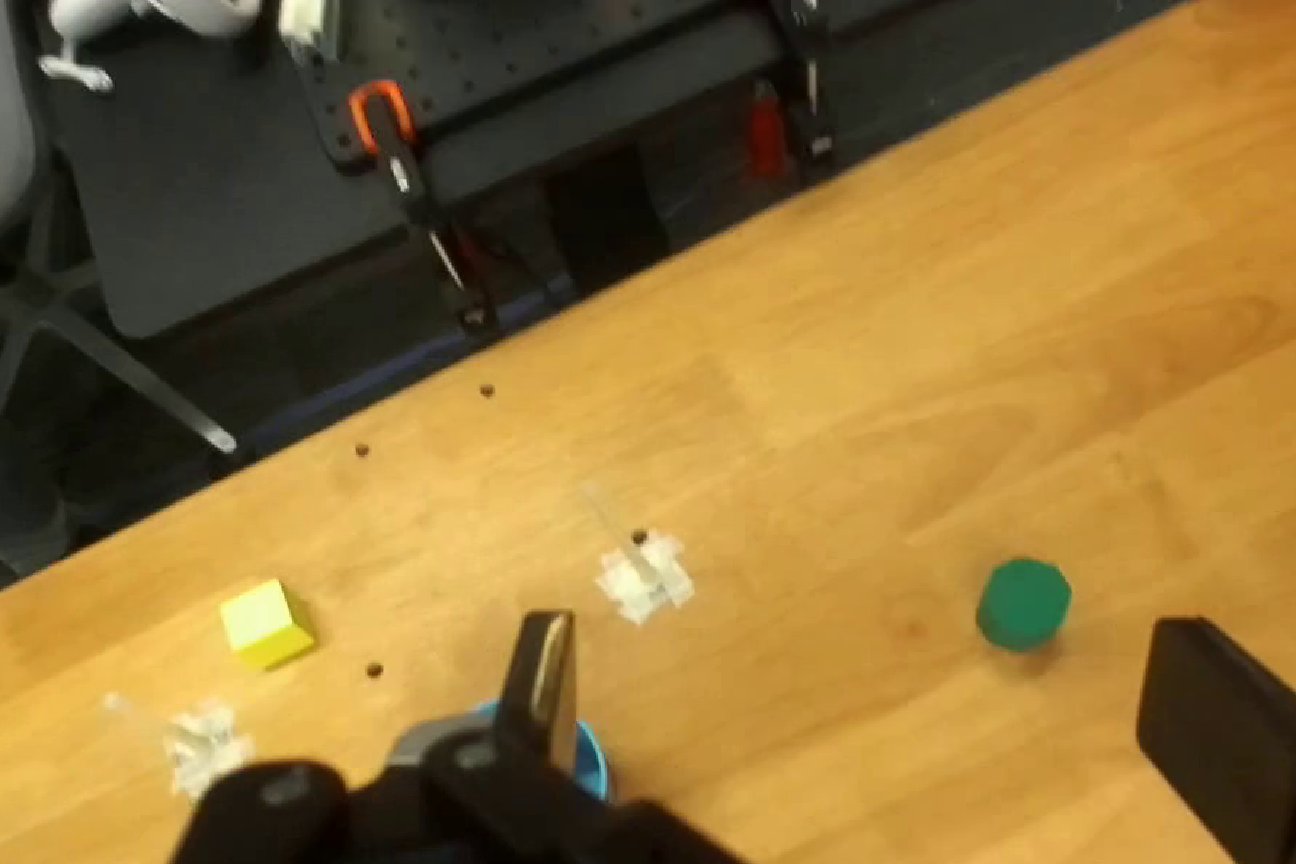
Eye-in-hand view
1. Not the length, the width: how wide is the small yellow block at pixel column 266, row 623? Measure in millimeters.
41 mm.
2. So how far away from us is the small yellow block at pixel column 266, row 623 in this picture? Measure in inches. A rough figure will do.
22 in.
